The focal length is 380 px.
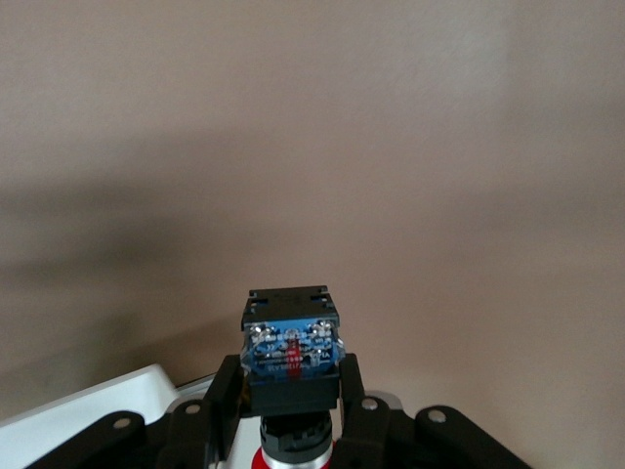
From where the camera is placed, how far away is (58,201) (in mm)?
422

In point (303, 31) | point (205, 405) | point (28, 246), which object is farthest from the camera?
point (28, 246)

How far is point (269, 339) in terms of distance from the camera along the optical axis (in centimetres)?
13.0

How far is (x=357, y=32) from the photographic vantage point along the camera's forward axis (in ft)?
1.229

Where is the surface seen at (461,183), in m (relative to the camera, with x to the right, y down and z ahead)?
(0.168, -0.060, 0.430)

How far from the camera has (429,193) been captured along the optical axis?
0.433 meters

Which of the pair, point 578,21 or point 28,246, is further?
point 28,246

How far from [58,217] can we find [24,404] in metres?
0.284

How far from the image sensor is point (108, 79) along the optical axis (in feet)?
1.253

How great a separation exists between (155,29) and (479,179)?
37.6 cm

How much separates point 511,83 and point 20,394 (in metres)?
0.719

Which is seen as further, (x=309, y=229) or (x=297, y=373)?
(x=309, y=229)

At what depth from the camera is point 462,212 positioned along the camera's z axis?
44.2 cm

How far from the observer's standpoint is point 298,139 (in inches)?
16.10

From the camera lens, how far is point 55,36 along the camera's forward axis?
367 mm

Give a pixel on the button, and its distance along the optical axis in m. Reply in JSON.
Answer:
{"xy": [290, 354], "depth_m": 0.132}

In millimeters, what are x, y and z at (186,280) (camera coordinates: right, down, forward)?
(-157, 55, 462)

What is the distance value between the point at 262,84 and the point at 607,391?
629 mm
